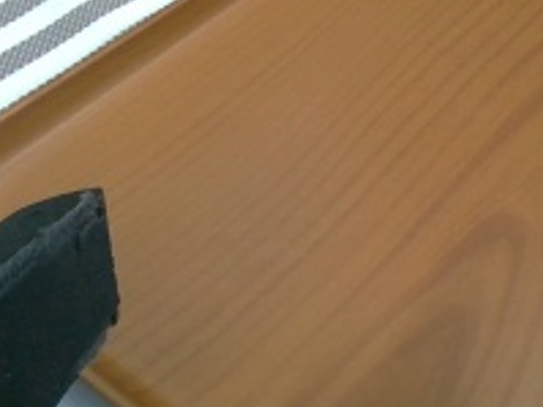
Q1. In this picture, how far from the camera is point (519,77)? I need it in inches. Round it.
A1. 9 inches, roughly.

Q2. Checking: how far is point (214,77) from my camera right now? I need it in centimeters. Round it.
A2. 22 centimeters or so.

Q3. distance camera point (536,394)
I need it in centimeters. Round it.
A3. The camera is 15 centimeters from point (536,394).

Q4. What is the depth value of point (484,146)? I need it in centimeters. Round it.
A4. Close to 20 centimeters.

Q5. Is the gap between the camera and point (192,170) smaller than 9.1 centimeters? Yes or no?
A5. No

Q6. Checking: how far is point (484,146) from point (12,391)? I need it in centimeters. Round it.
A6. roughly 17 centimeters

